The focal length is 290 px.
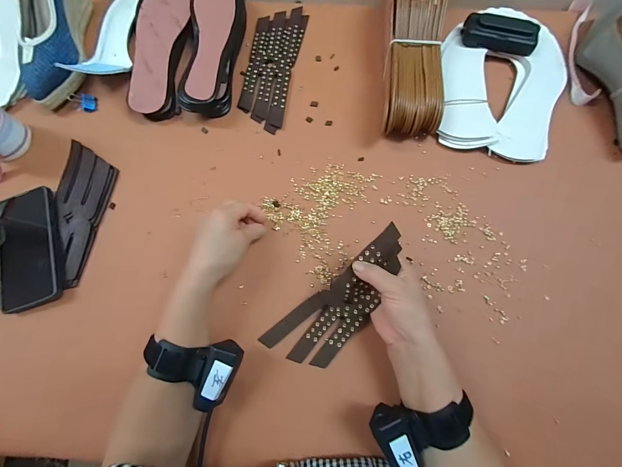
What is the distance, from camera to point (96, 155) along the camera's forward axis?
0.43 meters

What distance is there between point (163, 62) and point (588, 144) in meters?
0.65

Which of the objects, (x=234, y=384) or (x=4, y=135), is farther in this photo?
(x=4, y=135)

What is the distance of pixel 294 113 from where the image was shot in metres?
0.45

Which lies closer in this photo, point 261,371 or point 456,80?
point 261,371

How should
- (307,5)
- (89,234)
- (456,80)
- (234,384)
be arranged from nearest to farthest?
1. (234,384)
2. (89,234)
3. (456,80)
4. (307,5)

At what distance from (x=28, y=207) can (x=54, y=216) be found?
0.03 meters

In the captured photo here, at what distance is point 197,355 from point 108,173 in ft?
0.98

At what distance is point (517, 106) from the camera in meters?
0.43

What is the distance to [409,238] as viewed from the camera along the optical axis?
1.333ft

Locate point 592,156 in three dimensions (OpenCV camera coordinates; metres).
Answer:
(0.416, -0.115, 0.436)

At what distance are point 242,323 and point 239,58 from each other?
408 mm

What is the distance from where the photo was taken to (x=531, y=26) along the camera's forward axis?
1.441ft

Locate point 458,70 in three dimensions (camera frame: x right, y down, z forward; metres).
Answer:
(0.225, -0.247, 0.448)

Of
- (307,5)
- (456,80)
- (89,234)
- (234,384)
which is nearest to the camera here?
(234,384)

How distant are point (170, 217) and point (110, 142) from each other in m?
0.15

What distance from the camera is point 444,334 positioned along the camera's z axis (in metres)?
0.37

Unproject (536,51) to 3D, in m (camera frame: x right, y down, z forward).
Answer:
(0.342, -0.276, 0.446)

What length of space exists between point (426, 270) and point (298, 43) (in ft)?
1.33

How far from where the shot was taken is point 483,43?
0.45m

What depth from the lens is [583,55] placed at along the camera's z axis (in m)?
0.45

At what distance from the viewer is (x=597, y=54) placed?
0.42m

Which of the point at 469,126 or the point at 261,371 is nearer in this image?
the point at 261,371
